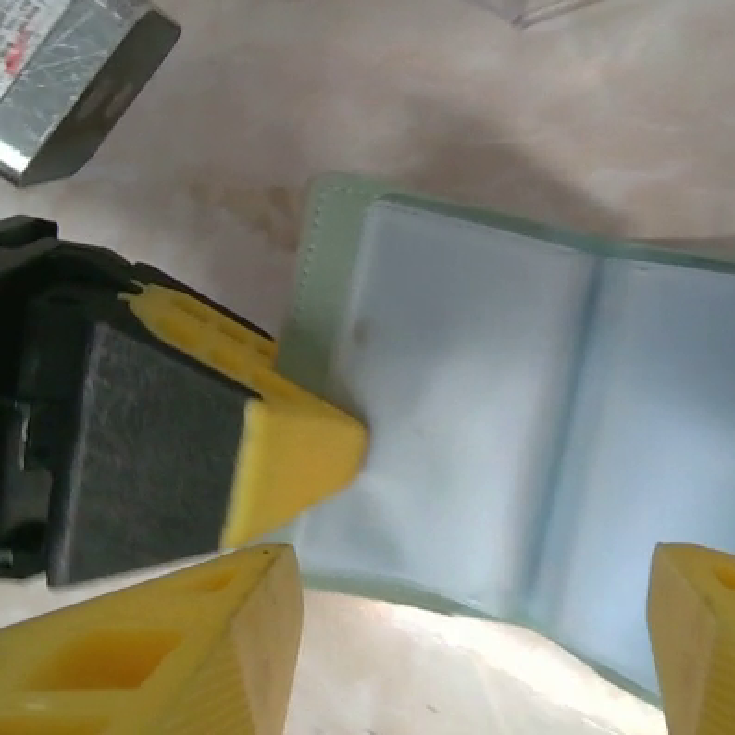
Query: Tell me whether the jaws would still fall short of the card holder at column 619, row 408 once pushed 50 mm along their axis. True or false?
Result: true
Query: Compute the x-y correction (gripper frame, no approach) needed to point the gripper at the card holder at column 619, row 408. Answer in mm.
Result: You'd move 36 mm to the right and 29 mm down.
